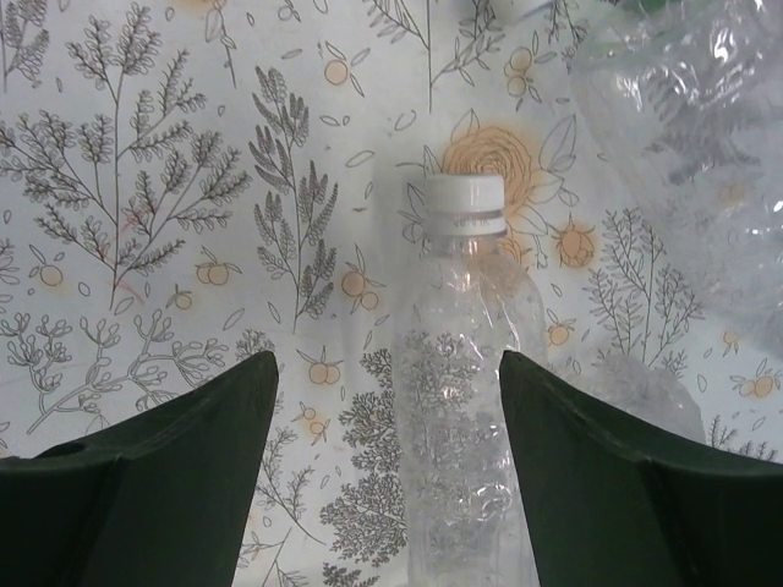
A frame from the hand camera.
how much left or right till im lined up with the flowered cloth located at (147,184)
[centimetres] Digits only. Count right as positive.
-10
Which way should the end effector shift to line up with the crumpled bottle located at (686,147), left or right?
right
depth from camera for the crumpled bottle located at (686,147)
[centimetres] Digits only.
22
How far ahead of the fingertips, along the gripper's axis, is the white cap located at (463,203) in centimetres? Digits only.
5
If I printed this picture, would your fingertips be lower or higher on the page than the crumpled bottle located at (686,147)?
lower
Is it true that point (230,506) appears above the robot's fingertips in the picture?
no
